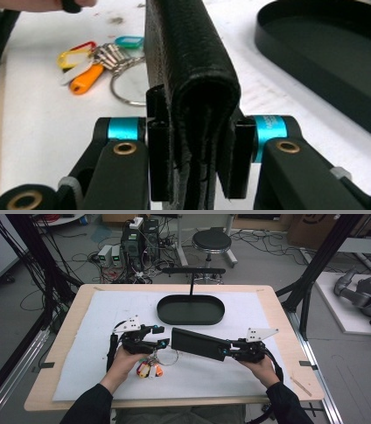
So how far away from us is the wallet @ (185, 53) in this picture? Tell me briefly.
About 0.086 metres from the camera.
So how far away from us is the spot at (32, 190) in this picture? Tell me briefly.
About 0.057 metres from the camera.
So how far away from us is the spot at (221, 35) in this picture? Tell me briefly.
About 0.377 metres from the camera.
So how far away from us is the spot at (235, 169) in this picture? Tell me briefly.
About 0.087 metres from the camera.
